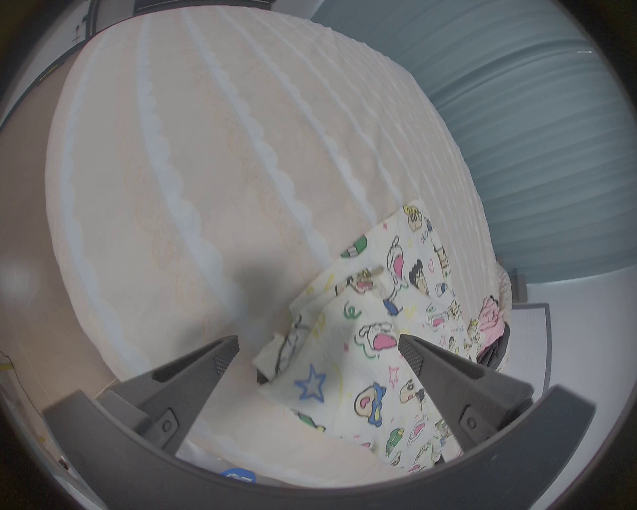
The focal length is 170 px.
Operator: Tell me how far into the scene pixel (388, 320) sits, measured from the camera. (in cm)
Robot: 16.5 centimetres
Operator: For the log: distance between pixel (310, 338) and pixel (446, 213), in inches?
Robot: 15.9 inches
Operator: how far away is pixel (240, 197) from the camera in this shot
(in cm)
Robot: 11.2 centimetres
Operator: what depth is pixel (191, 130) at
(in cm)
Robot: 9.5 centimetres
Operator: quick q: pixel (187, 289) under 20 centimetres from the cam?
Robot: Yes
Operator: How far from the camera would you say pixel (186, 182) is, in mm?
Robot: 93 millimetres
